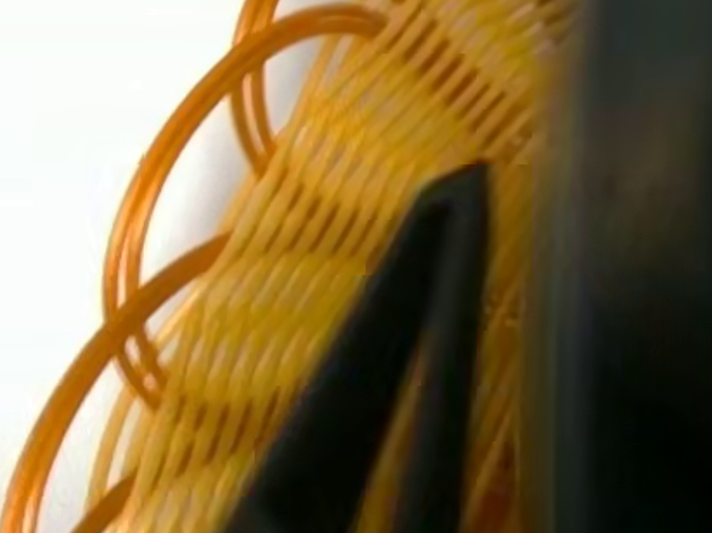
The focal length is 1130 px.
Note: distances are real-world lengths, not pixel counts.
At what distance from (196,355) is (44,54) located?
83 millimetres

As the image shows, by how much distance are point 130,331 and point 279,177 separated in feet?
0.09

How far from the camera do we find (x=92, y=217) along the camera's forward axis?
0.658ft

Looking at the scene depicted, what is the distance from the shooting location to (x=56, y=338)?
197 millimetres

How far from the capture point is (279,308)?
0.15 metres

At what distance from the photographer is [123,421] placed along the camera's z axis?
0.15 metres

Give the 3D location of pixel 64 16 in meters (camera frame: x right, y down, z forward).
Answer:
(-0.049, -0.044, 0.209)

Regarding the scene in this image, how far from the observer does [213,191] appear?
0.20m

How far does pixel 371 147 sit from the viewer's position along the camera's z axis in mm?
156

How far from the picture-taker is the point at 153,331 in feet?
0.49

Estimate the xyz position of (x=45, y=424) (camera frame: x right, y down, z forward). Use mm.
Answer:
(-34, 18, 140)

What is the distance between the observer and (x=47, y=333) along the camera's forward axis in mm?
197

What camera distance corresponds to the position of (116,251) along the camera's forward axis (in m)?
0.14

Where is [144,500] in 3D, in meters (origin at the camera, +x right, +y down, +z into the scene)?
(-0.025, 0.028, 0.145)
